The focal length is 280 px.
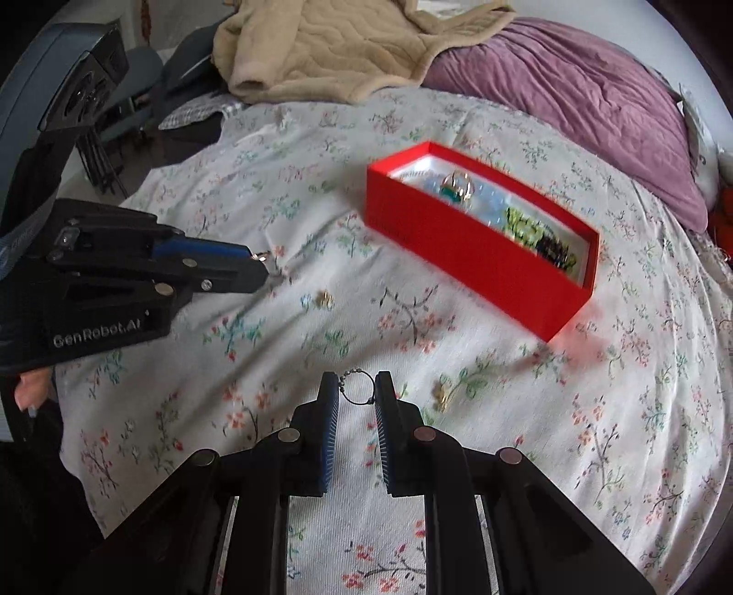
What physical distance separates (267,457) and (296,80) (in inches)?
29.42

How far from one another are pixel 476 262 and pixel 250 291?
0.482 feet

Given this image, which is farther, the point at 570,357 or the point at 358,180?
the point at 358,180

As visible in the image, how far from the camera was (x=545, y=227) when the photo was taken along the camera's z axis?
0.617 ft

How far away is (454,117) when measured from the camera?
0.346m

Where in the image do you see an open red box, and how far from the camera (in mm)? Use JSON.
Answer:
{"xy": [476, 256], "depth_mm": 177}

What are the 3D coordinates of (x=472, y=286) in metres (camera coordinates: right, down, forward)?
(0.084, -0.017, 0.196)

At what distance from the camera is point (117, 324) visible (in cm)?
6.9

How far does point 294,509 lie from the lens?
0.110 meters

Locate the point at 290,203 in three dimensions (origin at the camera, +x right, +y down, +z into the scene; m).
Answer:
(-0.066, -0.101, 0.252)

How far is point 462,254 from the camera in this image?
186 mm

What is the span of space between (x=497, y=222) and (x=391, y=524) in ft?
0.682

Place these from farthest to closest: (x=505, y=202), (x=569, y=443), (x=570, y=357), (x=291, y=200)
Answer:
(x=291, y=200), (x=505, y=202), (x=570, y=357), (x=569, y=443)

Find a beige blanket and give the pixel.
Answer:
(330,41)

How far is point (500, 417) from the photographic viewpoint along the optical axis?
14.1 centimetres

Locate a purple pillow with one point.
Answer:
(572, 87)

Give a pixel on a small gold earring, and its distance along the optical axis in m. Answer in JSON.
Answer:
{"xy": [326, 298], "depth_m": 0.194}

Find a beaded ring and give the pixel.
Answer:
[358,387]

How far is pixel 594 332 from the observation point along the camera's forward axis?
169mm

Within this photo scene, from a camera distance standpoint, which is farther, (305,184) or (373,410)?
(305,184)

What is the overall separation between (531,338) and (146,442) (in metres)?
0.268

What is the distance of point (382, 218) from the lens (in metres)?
0.220
